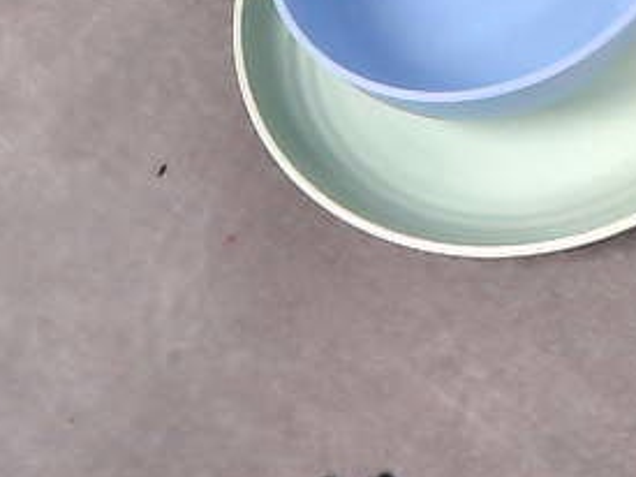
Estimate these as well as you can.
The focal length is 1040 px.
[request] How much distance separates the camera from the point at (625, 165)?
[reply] 333mm
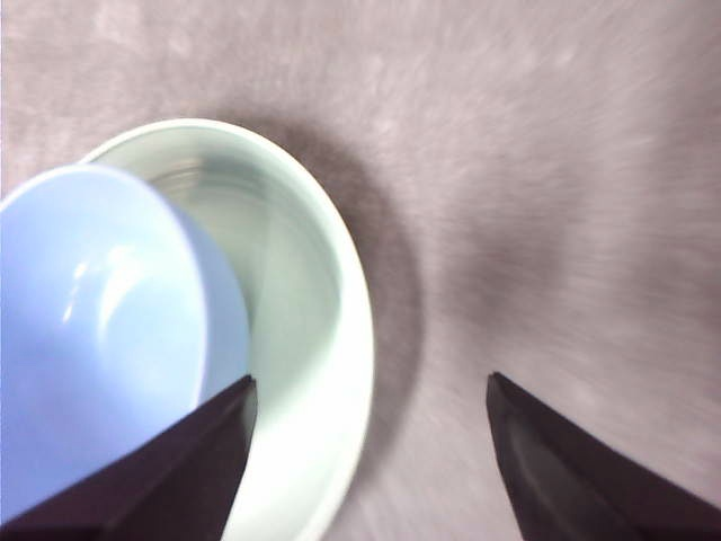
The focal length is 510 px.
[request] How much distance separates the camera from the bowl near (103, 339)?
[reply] 232mm
